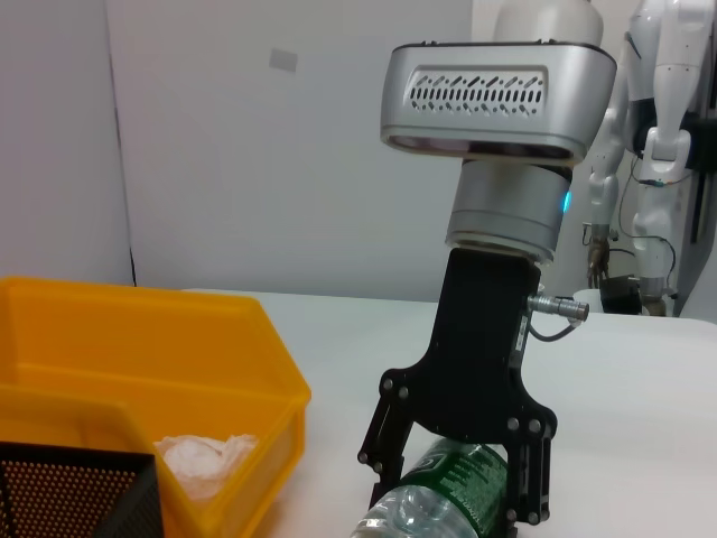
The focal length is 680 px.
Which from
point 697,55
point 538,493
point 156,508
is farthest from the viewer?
point 697,55

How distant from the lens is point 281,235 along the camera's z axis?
817mm

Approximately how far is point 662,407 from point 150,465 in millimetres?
408

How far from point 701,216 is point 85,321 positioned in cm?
183.0

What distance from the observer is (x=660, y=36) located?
171.0 cm

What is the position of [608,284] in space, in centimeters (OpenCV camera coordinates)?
(77.4, 3.7, 205.7)

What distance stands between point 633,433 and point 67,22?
2.053 ft

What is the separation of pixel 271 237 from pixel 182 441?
44.6 centimetres

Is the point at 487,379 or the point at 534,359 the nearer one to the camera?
the point at 487,379

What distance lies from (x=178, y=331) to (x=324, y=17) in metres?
0.44

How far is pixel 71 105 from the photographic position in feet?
2.25

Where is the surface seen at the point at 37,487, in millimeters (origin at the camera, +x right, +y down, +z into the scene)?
(-129, 89, 284)

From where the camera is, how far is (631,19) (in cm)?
186.7

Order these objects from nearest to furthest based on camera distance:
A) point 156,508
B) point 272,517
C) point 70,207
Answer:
point 156,508 < point 272,517 < point 70,207

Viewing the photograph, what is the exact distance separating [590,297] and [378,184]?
62.48 inches

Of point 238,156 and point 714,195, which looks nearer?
point 238,156

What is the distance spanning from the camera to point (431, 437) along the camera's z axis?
1.593 ft

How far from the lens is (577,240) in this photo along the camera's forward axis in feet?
9.20

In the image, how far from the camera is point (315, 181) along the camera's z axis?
79.2cm

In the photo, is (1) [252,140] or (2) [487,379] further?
(1) [252,140]

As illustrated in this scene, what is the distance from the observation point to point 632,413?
1.696ft

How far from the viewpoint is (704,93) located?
5.893ft

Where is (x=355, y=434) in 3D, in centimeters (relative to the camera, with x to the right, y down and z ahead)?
(0.4, 11.7, 49.2)
